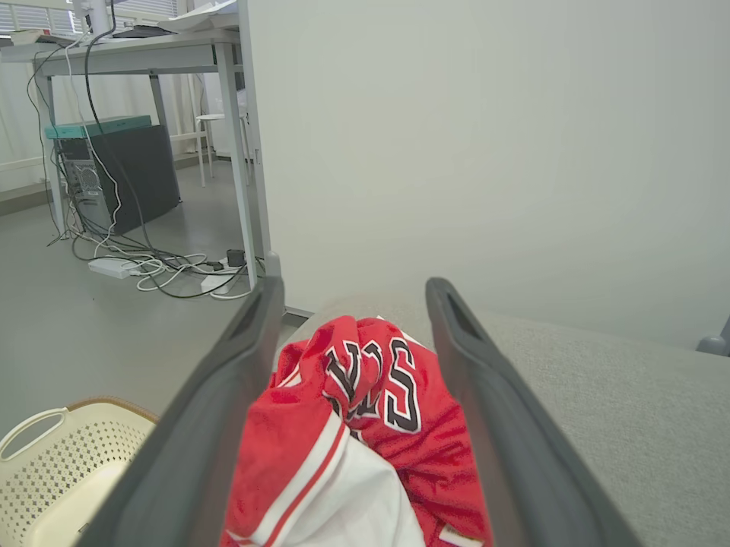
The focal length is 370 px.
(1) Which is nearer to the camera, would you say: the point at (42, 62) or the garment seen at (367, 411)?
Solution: garment seen at (367, 411)
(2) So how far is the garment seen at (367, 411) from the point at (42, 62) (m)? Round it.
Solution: 2.10
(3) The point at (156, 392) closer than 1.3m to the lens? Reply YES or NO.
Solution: YES
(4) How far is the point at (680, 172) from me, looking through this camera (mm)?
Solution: 584
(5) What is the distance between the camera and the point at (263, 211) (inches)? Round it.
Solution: 39
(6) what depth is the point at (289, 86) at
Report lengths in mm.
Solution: 810
